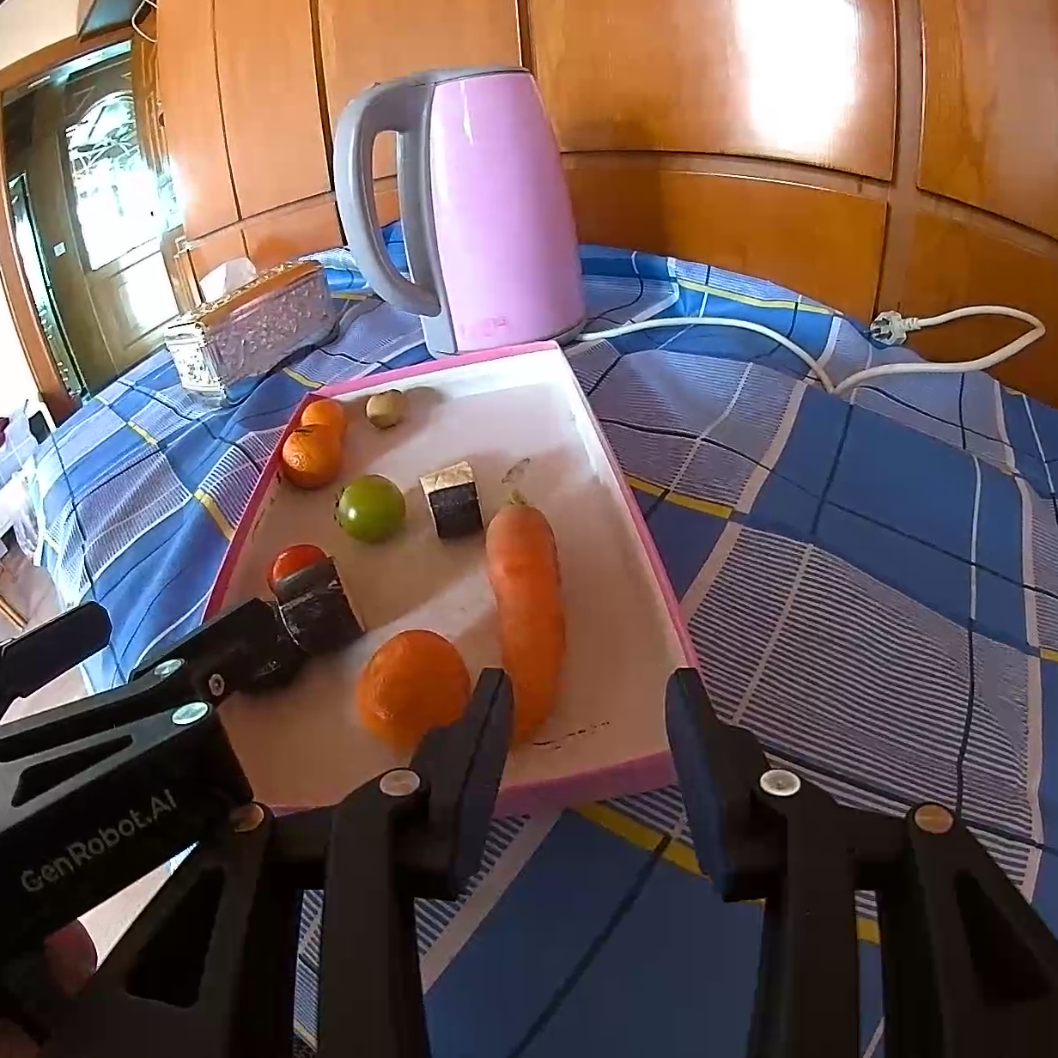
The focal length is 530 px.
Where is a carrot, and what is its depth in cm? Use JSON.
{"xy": [520, 544], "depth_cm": 20.3}
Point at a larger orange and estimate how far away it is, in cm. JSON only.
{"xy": [416, 684], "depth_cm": 15.6}
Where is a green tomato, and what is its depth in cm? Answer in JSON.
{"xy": [367, 505], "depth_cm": 23.6}
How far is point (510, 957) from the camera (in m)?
0.119
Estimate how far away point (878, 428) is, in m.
0.304
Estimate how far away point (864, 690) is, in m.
0.184
